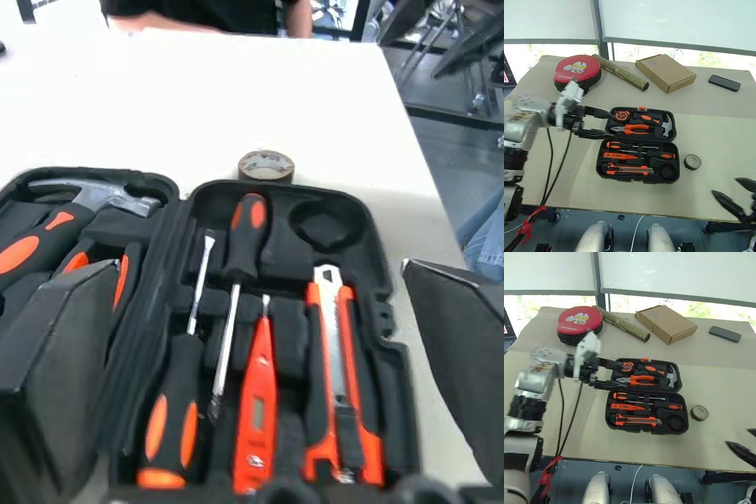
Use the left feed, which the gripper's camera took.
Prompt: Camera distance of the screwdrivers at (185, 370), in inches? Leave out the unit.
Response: 8.7

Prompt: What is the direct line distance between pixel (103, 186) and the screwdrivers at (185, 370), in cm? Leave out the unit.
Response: 17.8

